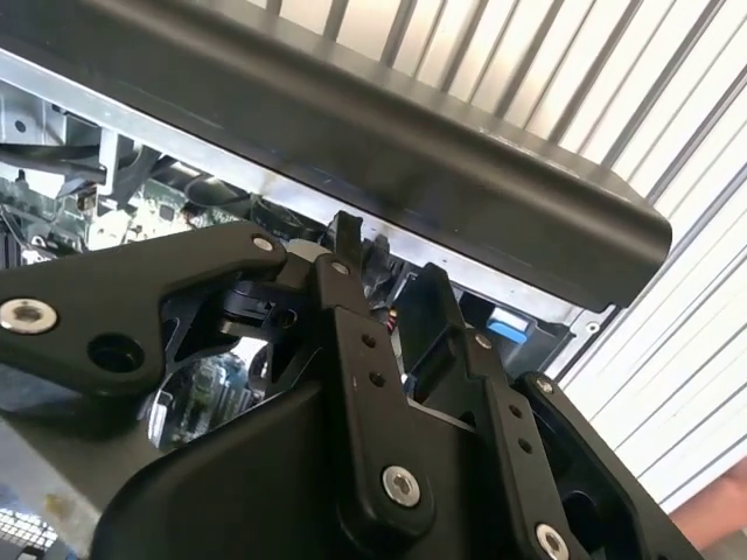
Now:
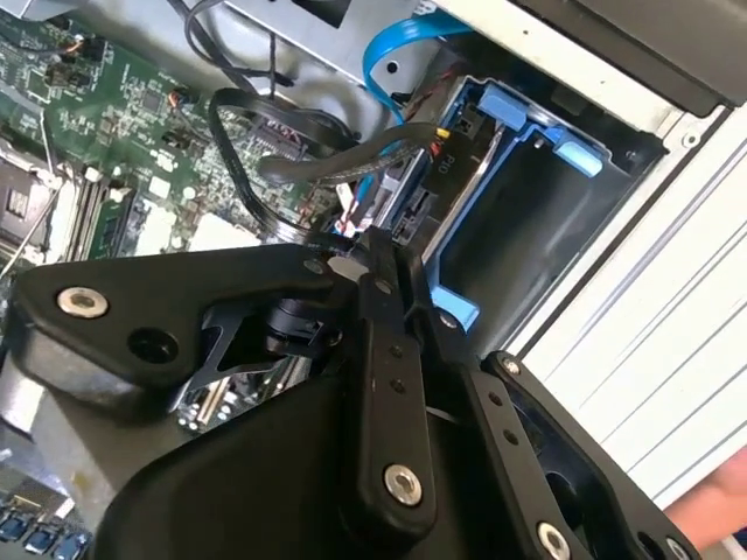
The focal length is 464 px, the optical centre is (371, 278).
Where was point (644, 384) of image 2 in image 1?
[642, 410]
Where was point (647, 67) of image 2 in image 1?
[546, 280]
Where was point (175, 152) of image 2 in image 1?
hidden
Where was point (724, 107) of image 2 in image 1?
[614, 306]
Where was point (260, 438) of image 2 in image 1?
on the gripper
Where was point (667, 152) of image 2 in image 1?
[574, 335]
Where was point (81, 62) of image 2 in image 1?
hidden
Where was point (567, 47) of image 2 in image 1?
[478, 270]
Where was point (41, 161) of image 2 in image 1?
hidden
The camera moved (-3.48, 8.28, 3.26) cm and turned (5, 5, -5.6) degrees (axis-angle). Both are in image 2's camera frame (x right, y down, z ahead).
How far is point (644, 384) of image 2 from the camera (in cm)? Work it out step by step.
Same point in image 1: (642, 410)
Lens distortion: small
With the camera's turn undone = (642, 410) rotated by (-5, -5, 5.6) degrees = (582, 472)
Disparity in y = 472 - 384 = 88 px
Pixels from centre = 472 - 278 = 194 px
Depth = (focal length × move down - pixels from centre × move ahead) / disparity = (464 × 8.28 - 194 × 3.26) / 88 = (3841.92 - 632.44) / 88 = 3209.48 / 88 = 36.5 cm
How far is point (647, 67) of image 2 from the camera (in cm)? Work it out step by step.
Same point in image 1: (546, 280)
Lens distortion: small
With the camera's turn undone = (546, 280) rotated by (-5, -5, 5.6) degrees = (499, 335)
Disparity in y = 335 - 67 = 268 px
Pixels from centre = 335 - 278 = 57 px
Depth = (focal length × move down - pixels from centre × move ahead) / disparity = (464 × 8.28 - 57 × 3.26) / 268 = (3841.92 - 185.82) / 268 = 3656.1 / 268 = 13.6 cm
